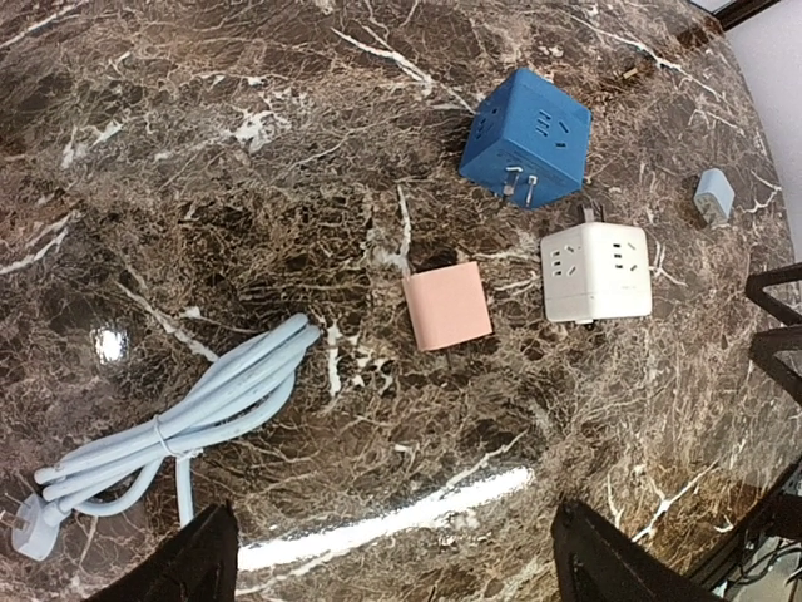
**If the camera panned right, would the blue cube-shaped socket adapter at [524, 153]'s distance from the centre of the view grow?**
no

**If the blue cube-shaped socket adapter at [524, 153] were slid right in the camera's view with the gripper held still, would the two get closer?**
no

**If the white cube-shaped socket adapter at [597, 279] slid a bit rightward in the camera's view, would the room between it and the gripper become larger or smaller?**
larger

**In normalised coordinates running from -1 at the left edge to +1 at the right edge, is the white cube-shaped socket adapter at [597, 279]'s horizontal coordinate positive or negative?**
positive

